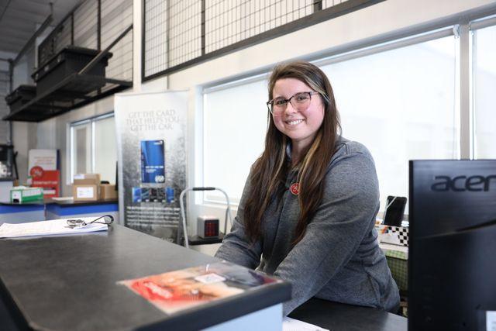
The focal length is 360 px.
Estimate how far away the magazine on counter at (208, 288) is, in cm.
46.5
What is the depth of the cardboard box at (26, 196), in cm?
392.7
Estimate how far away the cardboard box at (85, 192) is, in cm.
386.7
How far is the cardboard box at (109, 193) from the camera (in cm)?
400.4
